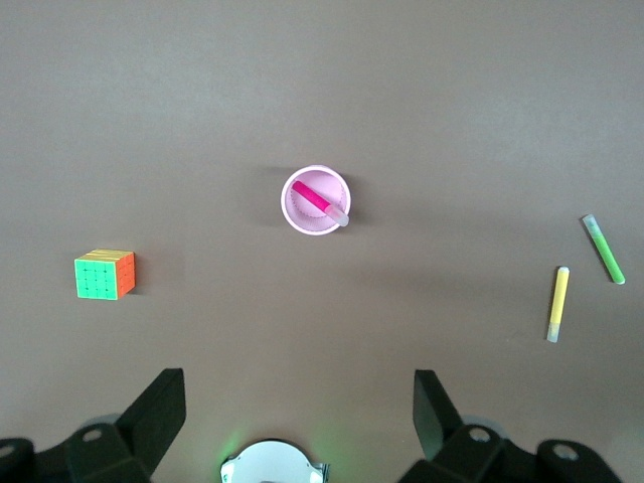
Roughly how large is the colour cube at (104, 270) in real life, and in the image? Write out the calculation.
True size: about 7.6 cm
Opposite edges: (104, 250), (104, 299)
Size in pixels = 299 - 250 = 49 px
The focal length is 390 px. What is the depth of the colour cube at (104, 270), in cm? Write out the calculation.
Distance from the camera = focal length * true size / size in pixels = 390 * 7.6 / 49 = 60.5 cm
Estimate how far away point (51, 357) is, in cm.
66.3
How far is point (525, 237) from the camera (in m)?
0.621
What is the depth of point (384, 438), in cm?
71.2
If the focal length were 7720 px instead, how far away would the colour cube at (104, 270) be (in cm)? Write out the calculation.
Distance from the camera = focal length * true size / size in pixels = 7720 * 7.6 / 49 = 1197.4 cm
